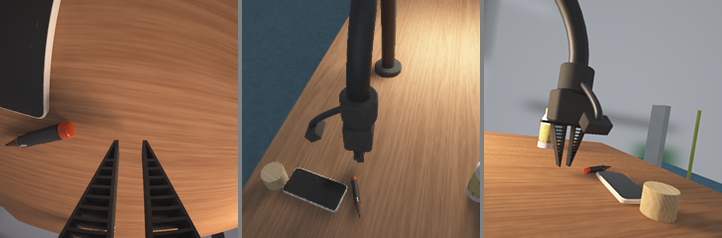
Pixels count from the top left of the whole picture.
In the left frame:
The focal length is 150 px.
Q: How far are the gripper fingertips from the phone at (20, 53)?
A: Approx. 11.2cm.
